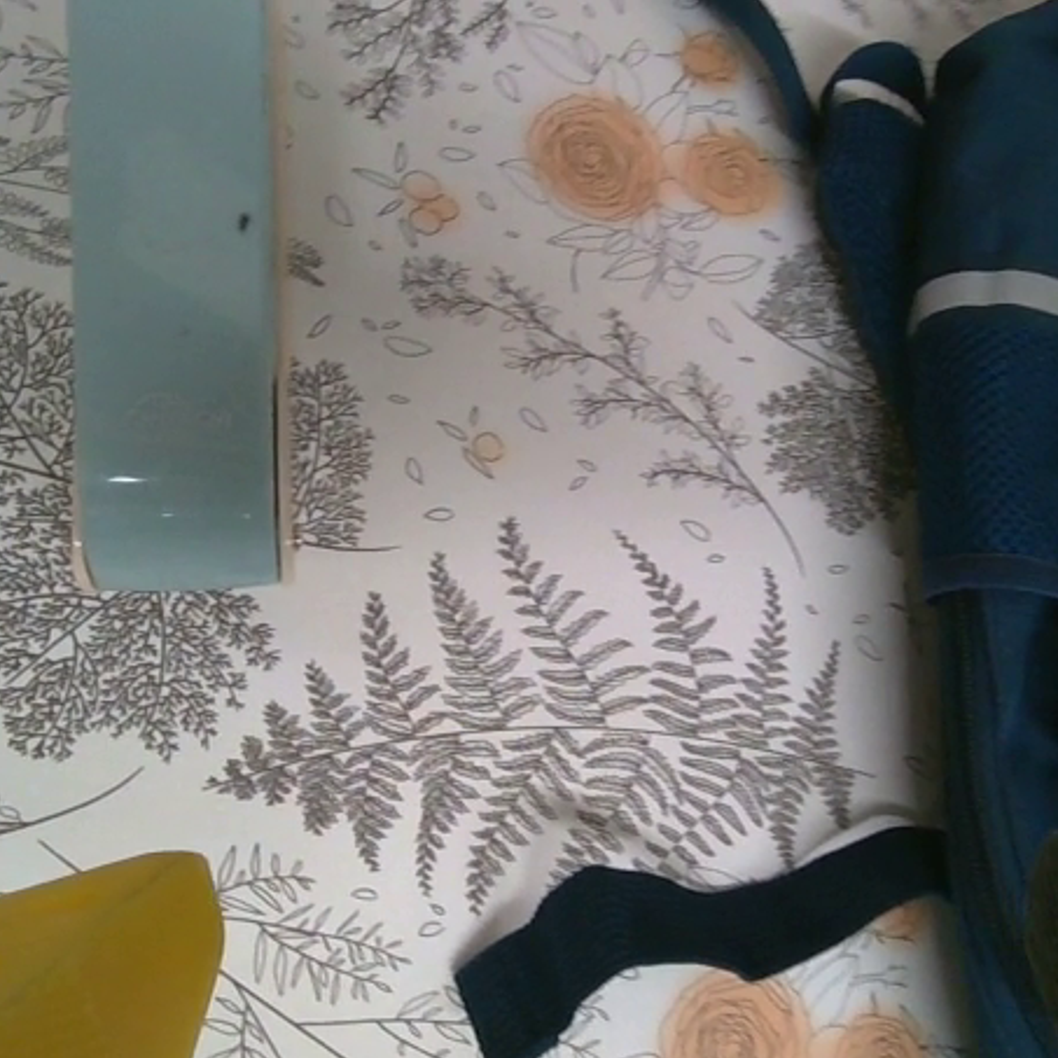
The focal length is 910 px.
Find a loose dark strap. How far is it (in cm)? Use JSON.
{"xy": [699, 928], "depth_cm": 20.5}
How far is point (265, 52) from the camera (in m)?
0.172
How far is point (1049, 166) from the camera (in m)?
0.243
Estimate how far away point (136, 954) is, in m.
0.078
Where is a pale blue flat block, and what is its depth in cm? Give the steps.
Position in the image: (173, 274)
Edges: (74, 293), (272, 289)
Span in the image = √((272 - 74)² + (293 - 289)²) = 198 px
Physical span ≈ 3.3 cm
Depth = focal length · physical span / span in the image = 910 · 3.3 / 198 = 15.2 cm
